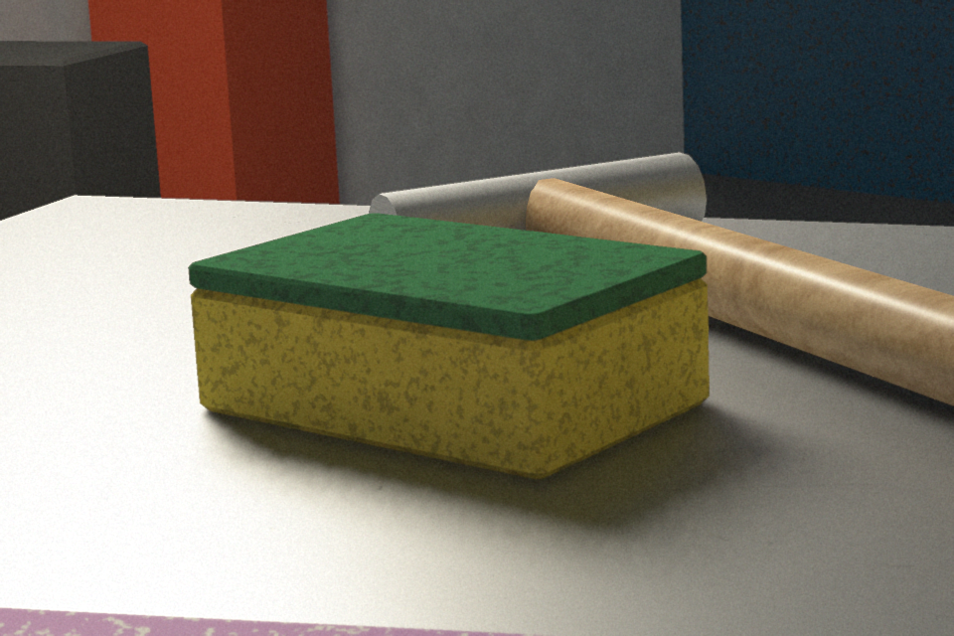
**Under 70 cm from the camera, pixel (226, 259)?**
yes

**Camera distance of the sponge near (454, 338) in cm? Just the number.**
45.1

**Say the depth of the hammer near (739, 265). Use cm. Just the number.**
54.4

